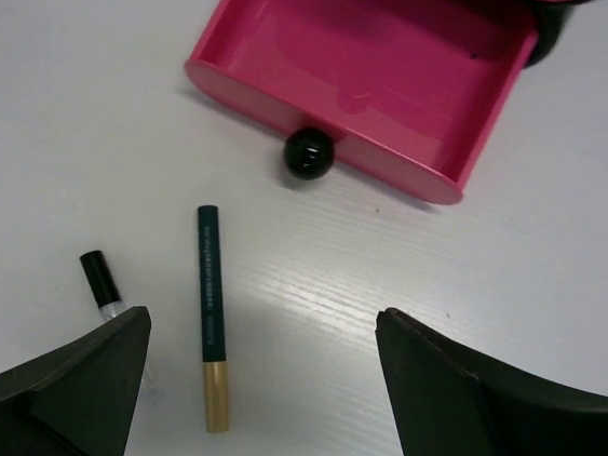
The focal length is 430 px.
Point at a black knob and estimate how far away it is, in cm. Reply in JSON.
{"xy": [309, 151], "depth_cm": 23.8}
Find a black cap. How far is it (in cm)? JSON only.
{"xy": [97, 273], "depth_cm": 25.0}
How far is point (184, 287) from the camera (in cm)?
25.9
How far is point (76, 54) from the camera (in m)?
0.28
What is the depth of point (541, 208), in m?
0.27
